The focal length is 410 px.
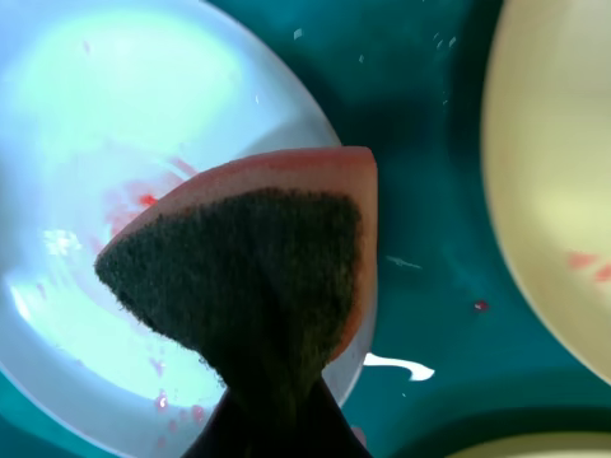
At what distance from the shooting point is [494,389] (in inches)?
5.85

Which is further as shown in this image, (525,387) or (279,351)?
(525,387)

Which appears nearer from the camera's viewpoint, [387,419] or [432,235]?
[432,235]

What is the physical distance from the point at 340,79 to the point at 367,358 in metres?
0.099

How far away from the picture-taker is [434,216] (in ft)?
0.437

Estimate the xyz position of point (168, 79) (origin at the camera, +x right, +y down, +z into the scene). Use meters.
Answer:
(-0.047, -0.051, 0.138)

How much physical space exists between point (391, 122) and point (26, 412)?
249mm

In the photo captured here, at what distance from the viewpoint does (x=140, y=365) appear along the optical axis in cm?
18.5

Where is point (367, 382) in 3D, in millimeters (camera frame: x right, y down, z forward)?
(23, 59, 161)

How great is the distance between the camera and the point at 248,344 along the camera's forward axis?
0.076 m

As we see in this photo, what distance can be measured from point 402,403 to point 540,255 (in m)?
0.078

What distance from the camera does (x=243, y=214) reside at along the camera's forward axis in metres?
0.081

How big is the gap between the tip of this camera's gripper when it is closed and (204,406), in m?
0.105

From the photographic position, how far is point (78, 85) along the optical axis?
0.146 meters

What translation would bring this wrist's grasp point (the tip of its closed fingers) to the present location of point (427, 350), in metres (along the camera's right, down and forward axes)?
(0.050, 0.009, 0.056)

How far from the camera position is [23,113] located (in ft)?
0.509

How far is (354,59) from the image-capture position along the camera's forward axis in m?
0.124

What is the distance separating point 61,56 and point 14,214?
7.6 cm

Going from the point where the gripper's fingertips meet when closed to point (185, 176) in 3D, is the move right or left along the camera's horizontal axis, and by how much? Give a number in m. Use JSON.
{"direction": "left", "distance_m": 0.037}

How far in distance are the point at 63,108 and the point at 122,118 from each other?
0.027m

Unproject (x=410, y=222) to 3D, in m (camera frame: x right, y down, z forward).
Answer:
(0.033, -0.002, 0.136)

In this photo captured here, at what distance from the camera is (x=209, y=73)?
0.134 metres

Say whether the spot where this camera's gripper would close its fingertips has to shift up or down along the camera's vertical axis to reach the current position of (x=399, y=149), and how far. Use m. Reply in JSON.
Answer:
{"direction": "up", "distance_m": 0.059}

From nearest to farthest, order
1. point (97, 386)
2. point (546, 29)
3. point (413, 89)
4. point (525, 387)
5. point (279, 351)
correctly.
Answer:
point (279, 351) < point (546, 29) < point (413, 89) < point (525, 387) < point (97, 386)

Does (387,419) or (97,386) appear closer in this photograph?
(387,419)

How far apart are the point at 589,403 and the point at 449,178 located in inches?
3.36

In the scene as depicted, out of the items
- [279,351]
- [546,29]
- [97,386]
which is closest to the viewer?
[279,351]
